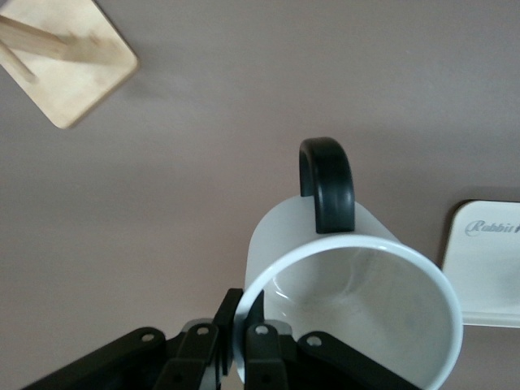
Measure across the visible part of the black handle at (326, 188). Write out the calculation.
True size ~ 4.2 cm
Edges: (322, 137), (330, 232)
Apparent size = sqrt((330 - 322)**2 + (232 - 137)**2) = 95 px
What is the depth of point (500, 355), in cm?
56.7
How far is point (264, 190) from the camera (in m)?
0.495
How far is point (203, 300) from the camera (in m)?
0.549
